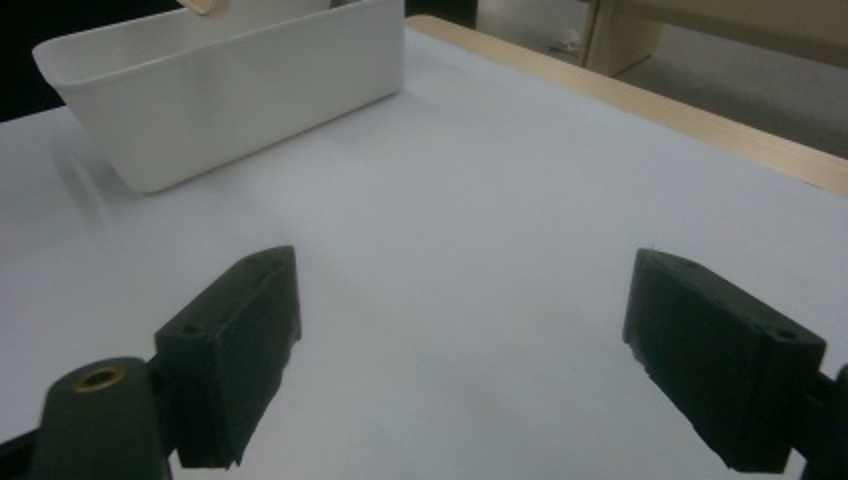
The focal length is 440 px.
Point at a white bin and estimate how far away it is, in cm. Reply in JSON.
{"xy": [187, 87], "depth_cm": 30.1}
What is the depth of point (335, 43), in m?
0.36
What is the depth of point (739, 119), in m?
1.69
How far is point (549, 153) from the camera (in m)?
0.35
